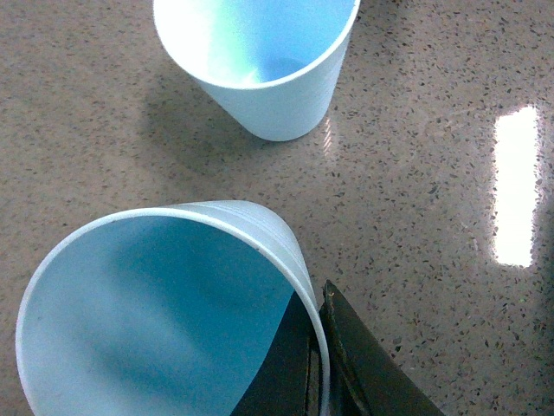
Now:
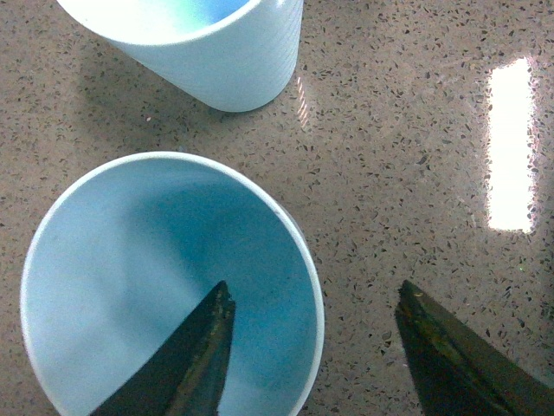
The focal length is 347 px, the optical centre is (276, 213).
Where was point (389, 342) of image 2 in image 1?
[398, 347]
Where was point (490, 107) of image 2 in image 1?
[491, 149]
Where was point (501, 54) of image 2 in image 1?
[500, 106]
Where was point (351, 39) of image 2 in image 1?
[375, 87]
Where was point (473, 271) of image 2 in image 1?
[475, 288]
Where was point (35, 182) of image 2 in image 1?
[98, 189]
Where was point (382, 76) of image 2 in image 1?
[400, 119]
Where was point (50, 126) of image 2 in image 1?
[115, 143]
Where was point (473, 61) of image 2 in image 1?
[477, 111]
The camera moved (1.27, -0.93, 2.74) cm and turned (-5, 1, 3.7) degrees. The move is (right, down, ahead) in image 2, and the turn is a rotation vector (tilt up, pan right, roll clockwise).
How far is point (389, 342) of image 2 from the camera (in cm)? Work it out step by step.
Same point in image 1: (398, 347)
Lens distortion: small
Without the rotation = (398, 347) rotated by (5, -1, -3.7) degrees = (395, 305)
Shift in y = 305 - 342 = -37 px
Pixels from centre = 305 - 213 = 92 px
Depth = (focal length · move down - pixels from centre · move ahead) / shift = (347 · (-0.93) - 92 · 2.74) / (-37) = (-322.71 - 252.08) / (-37) = -574.79 / (-37) = 15.5 cm
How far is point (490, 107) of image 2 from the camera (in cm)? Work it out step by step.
Same point in image 1: (491, 149)
Lens distortion: small
Without the rotation = (491, 149) rotated by (5, -1, -3.7) degrees = (482, 104)
Shift in x = 482 - 490 = -8 px, too small to triangulate
Depth by eye ≈ 15.7 cm
